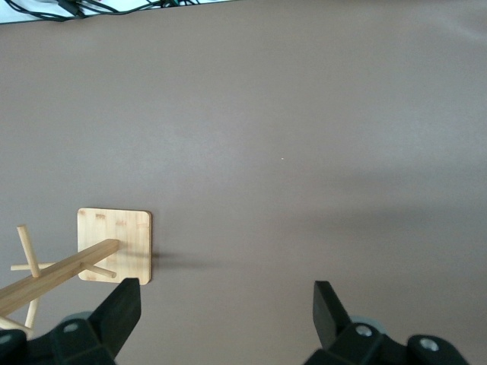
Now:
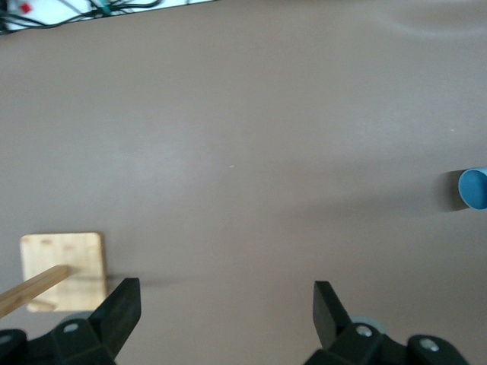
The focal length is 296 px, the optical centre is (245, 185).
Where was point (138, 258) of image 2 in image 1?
[183, 239]
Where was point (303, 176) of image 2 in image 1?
[351, 173]
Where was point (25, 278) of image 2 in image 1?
[79, 249]
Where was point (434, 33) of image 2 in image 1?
out of view
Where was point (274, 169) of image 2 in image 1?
[323, 165]
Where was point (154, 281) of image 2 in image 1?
[195, 264]
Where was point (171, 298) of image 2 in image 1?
[212, 281]
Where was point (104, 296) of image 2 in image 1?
[149, 273]
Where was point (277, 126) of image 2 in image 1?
[330, 123]
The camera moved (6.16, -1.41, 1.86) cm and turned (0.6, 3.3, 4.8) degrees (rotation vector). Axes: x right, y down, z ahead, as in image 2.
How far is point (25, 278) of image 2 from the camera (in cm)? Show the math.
Same point in image 1: (79, 249)
Lens distortion: small
With the camera's turn undone = (79, 249) rotated by (-0.6, -3.3, -4.8) degrees = (62, 269)
Disparity in x = 62 − 25 = 37 px
Pixels from centre = 62 − 245 = -183 px
Depth = (focal length × move right − pixels from centre × move ahead) ÷ disparity = (296 × 6.16 − (-183) × 1.86) ÷ 37 = (1823.36 − (-340.38)) ÷ 37 = 2163.74 ÷ 37 = 58.5 cm
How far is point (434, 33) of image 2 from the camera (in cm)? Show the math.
Same point in image 1: out of view, so can't triangulate
Estimated depth ≈ 54.8 cm
